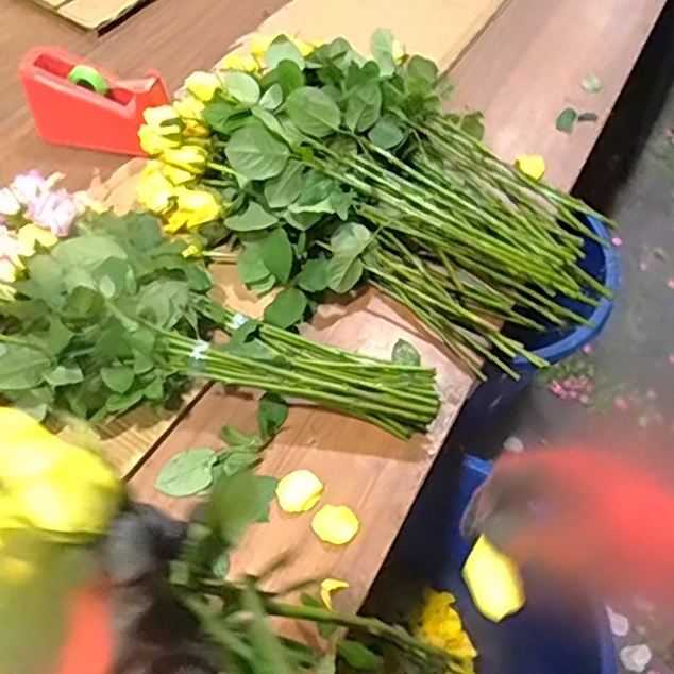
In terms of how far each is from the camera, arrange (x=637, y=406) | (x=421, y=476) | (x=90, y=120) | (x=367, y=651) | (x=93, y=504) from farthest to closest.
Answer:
(x=637, y=406)
(x=367, y=651)
(x=90, y=120)
(x=421, y=476)
(x=93, y=504)

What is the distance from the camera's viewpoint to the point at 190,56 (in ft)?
3.743

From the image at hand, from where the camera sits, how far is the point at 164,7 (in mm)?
1187

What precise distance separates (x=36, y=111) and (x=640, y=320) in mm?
1456

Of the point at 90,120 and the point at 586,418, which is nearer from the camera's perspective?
the point at 90,120

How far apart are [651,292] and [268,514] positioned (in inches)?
57.39

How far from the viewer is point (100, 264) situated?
701 mm

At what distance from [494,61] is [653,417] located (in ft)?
2.896

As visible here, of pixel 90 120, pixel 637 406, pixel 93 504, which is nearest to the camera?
pixel 93 504

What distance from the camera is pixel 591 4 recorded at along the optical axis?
4.239 ft

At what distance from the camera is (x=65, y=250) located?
70.1 cm

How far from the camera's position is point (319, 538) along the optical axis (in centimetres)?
64.6

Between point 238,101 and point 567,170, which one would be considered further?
point 567,170

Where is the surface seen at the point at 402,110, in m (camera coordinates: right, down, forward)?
(0.084, -0.291, 0.827)

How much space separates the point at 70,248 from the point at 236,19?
67.9 cm

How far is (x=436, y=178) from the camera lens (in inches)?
32.05

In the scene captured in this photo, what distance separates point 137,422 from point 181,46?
770 millimetres

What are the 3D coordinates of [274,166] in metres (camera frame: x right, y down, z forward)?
(-0.072, -0.198, 0.750)

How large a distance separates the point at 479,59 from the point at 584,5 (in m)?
0.350

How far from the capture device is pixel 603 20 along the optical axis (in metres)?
1.265

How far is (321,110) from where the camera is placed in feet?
2.520

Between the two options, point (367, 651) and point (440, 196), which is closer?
point (440, 196)

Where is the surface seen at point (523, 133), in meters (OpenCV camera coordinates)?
(0.300, -0.328, 1.039)
